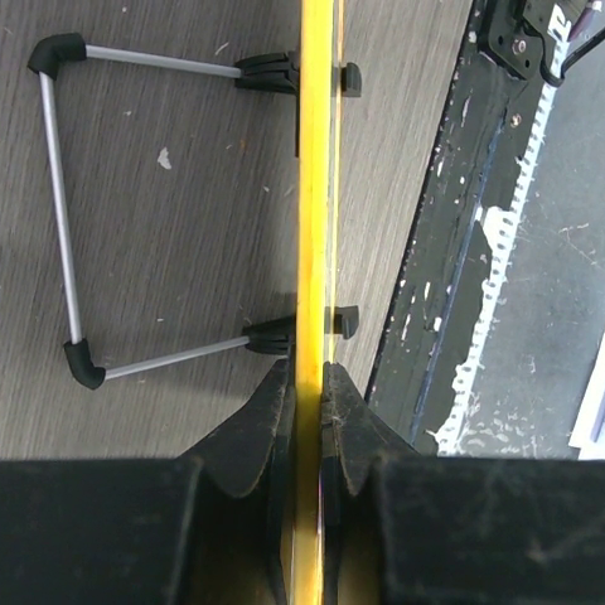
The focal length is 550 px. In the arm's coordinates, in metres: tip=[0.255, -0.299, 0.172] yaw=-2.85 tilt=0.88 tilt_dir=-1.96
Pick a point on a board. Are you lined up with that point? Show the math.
Board: at (308, 339)
Going straight down, the gripper lands at: (116, 284)
Gap right in the picture ≈ -0.020 m (measured in the arm's xy plane; from this camera angle, the point appears right of the landing spot)
Gap up in the picture ≈ 0.018 m (measured in the arm's xy plane; from this camera angle, the point appears below the landing spot)
Picture right, in the arm's axes = (cos(yaw), sin(yaw)) = (cos(-2.85), sin(-2.85)) = (-0.958, -0.287)
Picture up, in the arm's axes = (-sin(yaw), cos(yaw)) = (0.287, -0.958)
Move = gap right * picture right + gap up * picture up = -0.020 * (-0.958, -0.287) + 0.018 * (0.287, -0.958) = (0.024, -0.012) m
New position = tip + move = (0.255, -0.299) + (0.024, -0.012) = (0.279, -0.311) m
Length of the move = sqrt(0.024^2 + (-0.012)^2) = 0.027 m
Lined up (within 0.02 m)? 0.027 >= 0.02, so no
